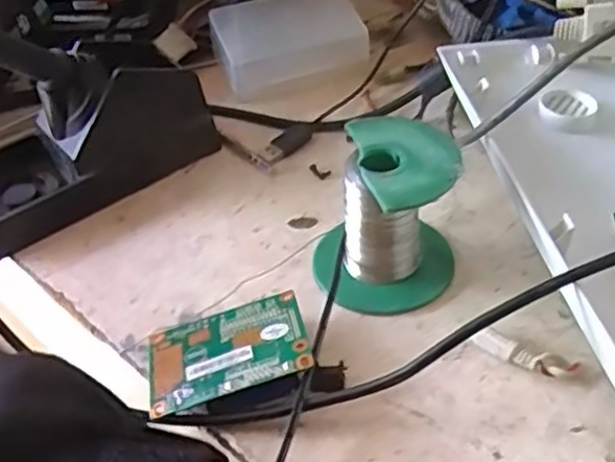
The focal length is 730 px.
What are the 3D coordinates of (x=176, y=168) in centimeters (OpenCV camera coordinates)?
(-7.9, -3.7, 43.9)

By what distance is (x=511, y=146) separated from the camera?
382 millimetres

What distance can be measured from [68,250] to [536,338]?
0.247 metres

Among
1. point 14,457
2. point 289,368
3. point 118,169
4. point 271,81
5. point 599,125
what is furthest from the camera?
point 271,81

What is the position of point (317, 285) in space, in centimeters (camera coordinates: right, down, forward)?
(0.5, 2.7, 36.5)

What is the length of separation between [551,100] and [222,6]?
24.2 centimetres

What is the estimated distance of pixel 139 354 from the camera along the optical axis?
34.0 centimetres

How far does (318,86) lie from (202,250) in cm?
16.7

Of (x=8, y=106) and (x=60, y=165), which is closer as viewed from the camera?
(x=60, y=165)

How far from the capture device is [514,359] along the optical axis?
313 millimetres

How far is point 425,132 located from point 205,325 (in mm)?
136

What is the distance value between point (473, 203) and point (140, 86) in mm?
196

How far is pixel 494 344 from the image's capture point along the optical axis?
317 millimetres

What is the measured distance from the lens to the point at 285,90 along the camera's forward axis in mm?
494

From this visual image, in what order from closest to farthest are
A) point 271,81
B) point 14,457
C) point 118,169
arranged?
point 14,457
point 118,169
point 271,81

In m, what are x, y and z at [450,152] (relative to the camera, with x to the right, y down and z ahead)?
(0.063, -0.035, 0.324)

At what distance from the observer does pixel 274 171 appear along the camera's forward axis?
1.420ft

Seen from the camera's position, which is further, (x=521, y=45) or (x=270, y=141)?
(x=270, y=141)

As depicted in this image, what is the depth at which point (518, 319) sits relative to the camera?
0.332 m

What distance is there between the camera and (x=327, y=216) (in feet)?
1.302

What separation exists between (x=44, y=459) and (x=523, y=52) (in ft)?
1.070

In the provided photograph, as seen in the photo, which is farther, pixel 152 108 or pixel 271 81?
pixel 271 81

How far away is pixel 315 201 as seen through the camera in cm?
40.9
